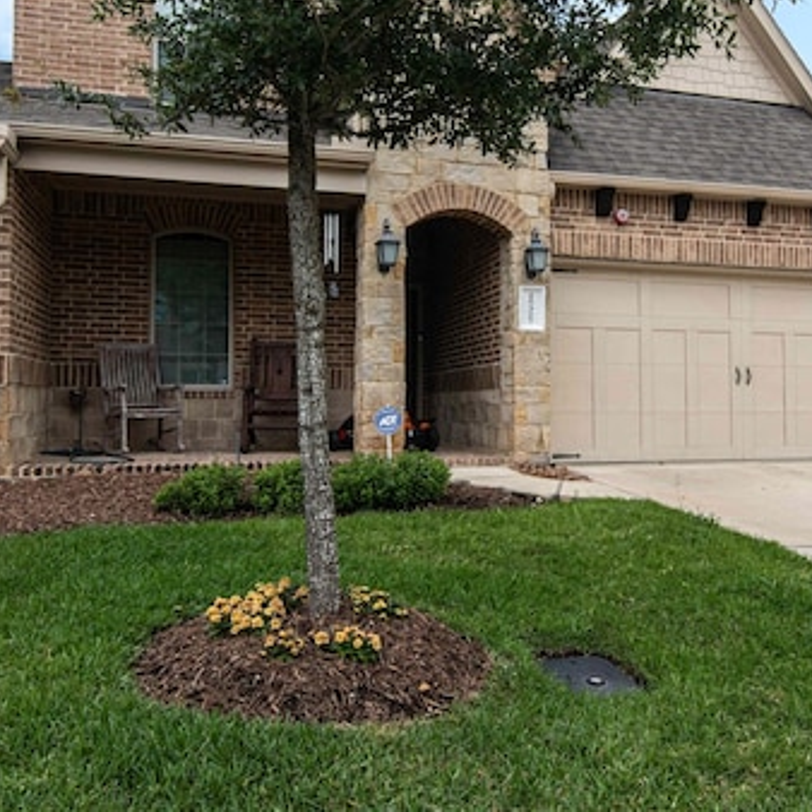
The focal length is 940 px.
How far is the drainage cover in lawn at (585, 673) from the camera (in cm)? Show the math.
Endpoints: (540, 660), (642, 686)
True size ≈ 41.9 cm
Size in the image = √((642 - 540)² + (686 - 660)²) = 105 px
Distance from the camera = focal length · true size / size in the image = 940 · 41.9 / 105 = 375.1 cm
